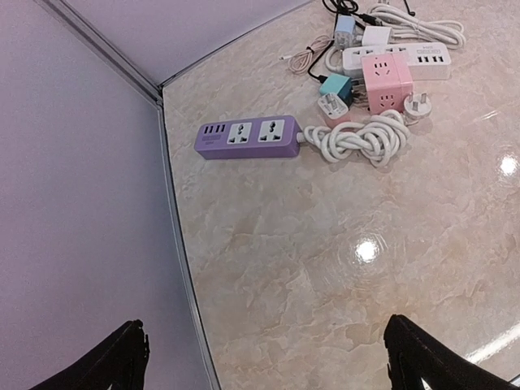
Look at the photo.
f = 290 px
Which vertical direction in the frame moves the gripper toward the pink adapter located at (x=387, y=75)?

up

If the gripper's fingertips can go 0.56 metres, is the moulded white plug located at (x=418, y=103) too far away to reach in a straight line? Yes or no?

no

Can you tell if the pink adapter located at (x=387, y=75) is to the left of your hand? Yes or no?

no

